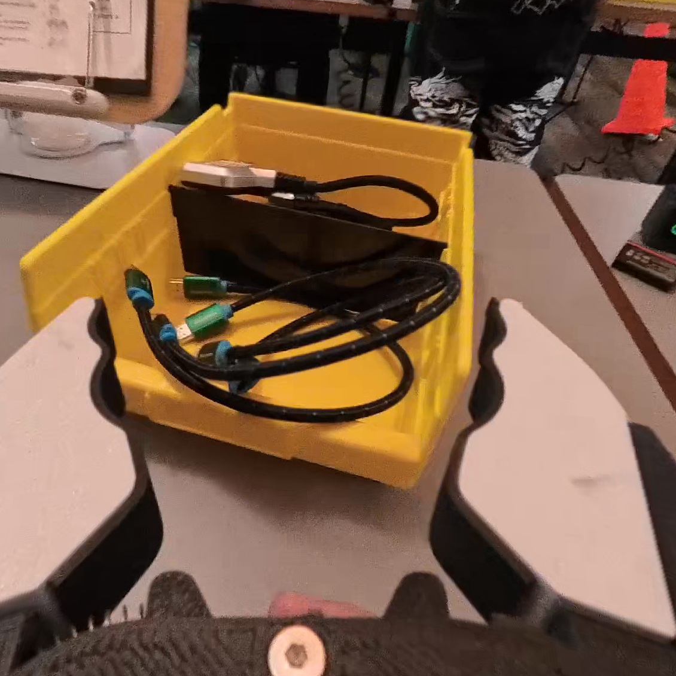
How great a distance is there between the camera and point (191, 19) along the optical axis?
1487 mm

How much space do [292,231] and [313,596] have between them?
0.223 m

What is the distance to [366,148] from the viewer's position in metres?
0.428

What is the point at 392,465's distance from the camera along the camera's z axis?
0.235 meters

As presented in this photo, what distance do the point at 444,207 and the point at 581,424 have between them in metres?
0.320

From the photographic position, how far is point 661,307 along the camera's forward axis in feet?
1.461

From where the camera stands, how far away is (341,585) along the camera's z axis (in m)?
0.235

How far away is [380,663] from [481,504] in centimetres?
2.9

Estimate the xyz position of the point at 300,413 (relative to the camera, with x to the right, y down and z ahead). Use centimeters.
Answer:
(-1.9, 3.5, 22.7)

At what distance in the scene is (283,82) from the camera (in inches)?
89.38

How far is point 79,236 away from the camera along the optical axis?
9.74 inches

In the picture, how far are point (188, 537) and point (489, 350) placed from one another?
0.189 m

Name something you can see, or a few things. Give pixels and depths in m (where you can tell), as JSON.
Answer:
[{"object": "cables", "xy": [344, 344]}, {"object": "yellow bin", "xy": [282, 444], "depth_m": 0.242}]

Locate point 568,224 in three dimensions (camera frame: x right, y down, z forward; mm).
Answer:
(243, -123, 537)

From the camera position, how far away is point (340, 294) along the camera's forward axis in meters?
0.361
